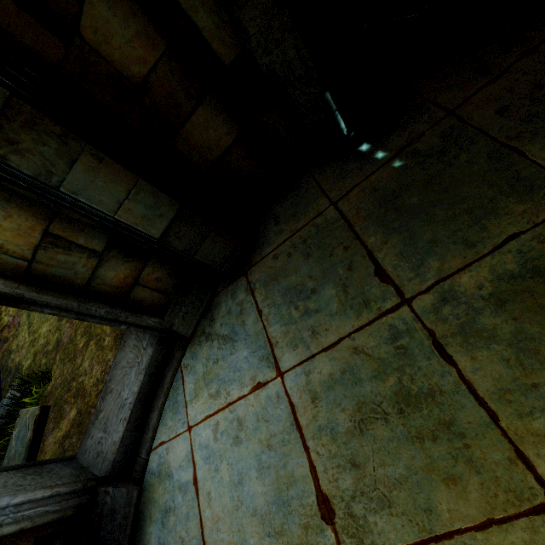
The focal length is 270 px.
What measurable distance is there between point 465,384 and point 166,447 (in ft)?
8.60

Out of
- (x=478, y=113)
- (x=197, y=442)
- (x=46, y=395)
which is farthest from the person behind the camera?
(x=46, y=395)

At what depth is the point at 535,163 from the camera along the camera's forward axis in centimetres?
172

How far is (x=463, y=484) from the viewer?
4.62 feet

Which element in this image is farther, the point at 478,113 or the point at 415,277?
the point at 478,113

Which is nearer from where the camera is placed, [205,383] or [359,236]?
[359,236]

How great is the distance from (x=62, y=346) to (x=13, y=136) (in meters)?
4.96

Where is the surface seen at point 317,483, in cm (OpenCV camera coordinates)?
(29, 139, 180)

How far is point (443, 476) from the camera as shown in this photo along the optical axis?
57.6 inches

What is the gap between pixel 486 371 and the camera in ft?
4.95

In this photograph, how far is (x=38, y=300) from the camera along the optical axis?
2.15 m

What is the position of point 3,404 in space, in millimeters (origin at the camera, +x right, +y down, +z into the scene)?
(-4803, 2367, 4871)

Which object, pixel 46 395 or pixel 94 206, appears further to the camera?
pixel 46 395

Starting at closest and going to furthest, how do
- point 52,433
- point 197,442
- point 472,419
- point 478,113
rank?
point 472,419
point 478,113
point 197,442
point 52,433

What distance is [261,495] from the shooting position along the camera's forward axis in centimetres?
198

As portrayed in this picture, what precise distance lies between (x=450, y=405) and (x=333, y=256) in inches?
50.5

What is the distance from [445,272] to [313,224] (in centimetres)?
117

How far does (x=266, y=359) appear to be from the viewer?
2.35 metres

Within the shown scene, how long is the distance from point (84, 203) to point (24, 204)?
46cm

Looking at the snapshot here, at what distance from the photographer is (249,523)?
1.95 metres

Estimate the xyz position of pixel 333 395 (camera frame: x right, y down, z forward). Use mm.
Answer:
(431, 872, 1931)

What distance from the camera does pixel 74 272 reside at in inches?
88.9

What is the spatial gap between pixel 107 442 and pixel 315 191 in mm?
3294
